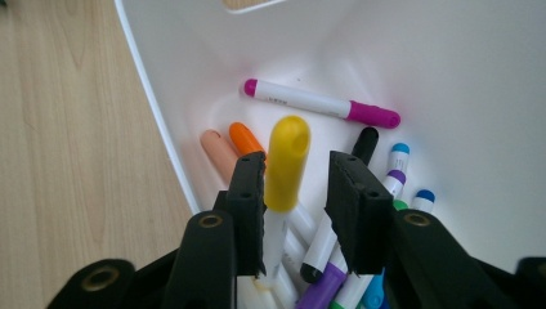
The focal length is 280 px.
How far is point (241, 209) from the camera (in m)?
0.074
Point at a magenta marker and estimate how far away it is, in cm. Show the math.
Position in the image: (353, 111)
Opposite edges: (245, 86), (400, 121)
Span in pixels = √((400 - 245)² + (121 - 86)²) = 159 px
Physical span ≈ 13.5 cm
Depth = focal length × physical span / span in pixels = 280 × 13.5 / 159 = 23.8 cm
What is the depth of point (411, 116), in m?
0.233
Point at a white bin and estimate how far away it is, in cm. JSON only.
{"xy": [441, 61], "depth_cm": 19.0}
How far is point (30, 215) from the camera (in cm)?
20.0
